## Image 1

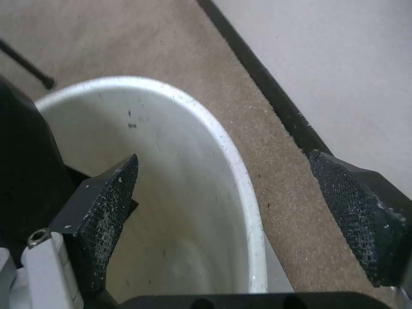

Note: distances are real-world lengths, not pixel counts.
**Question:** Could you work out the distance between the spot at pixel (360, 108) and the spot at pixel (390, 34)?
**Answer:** about 90 millimetres

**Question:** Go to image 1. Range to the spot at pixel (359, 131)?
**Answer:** about 338 millimetres

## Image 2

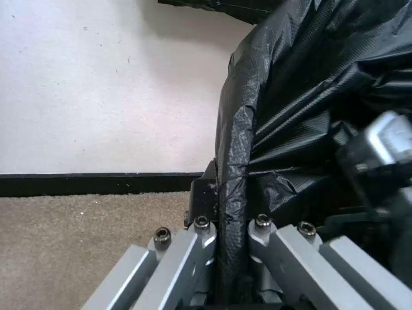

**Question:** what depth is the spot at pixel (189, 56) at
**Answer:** about 461 millimetres

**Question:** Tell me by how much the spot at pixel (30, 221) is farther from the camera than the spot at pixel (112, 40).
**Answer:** about 84 millimetres

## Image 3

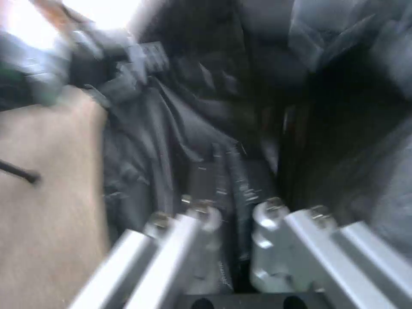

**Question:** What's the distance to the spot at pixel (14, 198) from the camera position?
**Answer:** about 641 millimetres

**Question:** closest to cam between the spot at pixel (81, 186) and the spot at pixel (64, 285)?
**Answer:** the spot at pixel (64, 285)

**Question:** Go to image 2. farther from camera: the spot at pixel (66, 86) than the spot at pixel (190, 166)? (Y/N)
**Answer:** N

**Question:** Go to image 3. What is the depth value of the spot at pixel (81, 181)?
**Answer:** about 653 millimetres

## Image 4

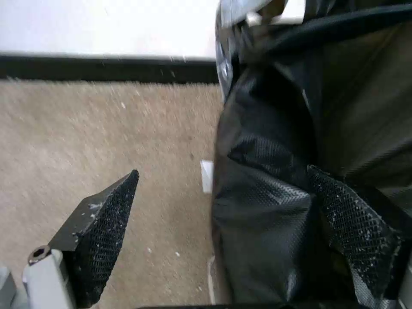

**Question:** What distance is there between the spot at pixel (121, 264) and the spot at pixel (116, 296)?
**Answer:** about 37 millimetres

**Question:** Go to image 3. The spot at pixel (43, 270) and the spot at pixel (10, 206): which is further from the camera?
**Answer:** the spot at pixel (10, 206)

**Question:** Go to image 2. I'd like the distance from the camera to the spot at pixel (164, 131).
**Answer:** about 538 millimetres

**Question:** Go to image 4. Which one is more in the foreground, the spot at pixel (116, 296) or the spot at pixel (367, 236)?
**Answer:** the spot at pixel (367, 236)

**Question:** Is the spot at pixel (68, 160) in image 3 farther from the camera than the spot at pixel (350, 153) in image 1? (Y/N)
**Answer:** Y

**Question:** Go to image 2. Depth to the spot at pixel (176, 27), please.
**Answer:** about 425 millimetres

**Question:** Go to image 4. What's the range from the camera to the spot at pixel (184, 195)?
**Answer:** about 405 millimetres

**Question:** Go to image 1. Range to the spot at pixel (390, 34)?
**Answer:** about 259 millimetres

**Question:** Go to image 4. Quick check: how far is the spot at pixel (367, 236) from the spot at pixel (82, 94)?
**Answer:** about 519 millimetres

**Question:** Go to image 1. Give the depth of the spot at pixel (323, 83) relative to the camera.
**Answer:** about 379 millimetres

